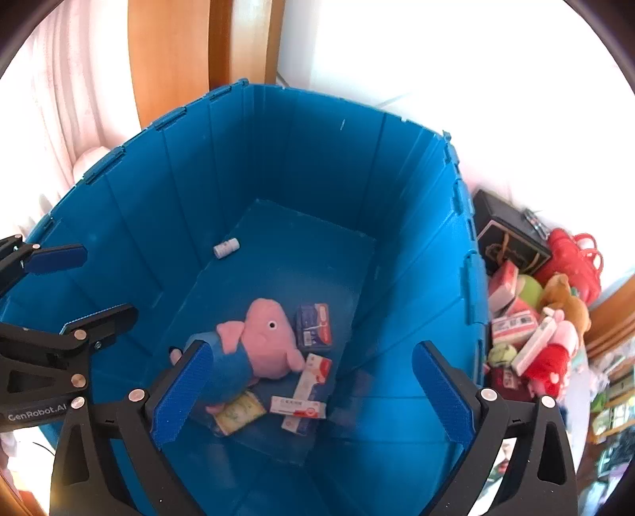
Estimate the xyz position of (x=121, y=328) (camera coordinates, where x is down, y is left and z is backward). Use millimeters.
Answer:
(34, 112, -107)

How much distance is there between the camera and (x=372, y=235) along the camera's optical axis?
0.565 meters

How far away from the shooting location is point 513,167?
430 mm

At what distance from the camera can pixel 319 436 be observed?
0.309 metres

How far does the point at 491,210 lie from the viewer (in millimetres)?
451

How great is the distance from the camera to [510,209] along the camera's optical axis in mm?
479

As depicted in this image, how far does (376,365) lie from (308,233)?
36.1 cm

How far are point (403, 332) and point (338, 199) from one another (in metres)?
0.365

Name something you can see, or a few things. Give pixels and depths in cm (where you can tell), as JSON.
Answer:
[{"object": "yellow packet", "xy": [238, 411], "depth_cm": 31.5}, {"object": "black box", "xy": [508, 234], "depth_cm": 45.0}, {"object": "red bag", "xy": [572, 258]}, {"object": "blue box", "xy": [314, 328], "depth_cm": 39.8}, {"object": "deep blue bin", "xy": [278, 159], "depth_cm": 48.5}, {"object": "white pill bottle", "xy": [226, 248], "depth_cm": 47.3}]

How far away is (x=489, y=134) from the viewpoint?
40.3 cm

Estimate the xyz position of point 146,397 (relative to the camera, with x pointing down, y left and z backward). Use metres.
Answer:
(0.044, 0.058, -0.061)

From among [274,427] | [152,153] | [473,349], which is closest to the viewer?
[473,349]

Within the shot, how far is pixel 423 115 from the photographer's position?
444mm

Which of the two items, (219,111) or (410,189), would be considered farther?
(410,189)

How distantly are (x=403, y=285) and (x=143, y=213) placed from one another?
0.348 m

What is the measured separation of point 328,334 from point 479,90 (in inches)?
23.99

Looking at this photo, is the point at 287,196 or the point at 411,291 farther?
the point at 287,196

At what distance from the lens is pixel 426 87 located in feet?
1.266
